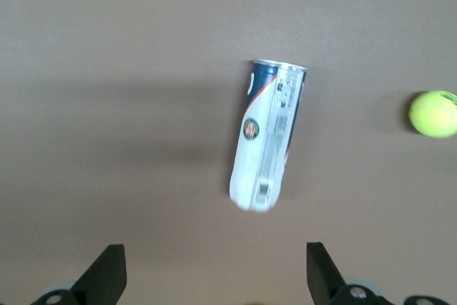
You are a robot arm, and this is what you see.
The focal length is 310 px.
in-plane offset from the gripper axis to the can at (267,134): right 0.05m, up 0.03m
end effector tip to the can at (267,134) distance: 0.26m
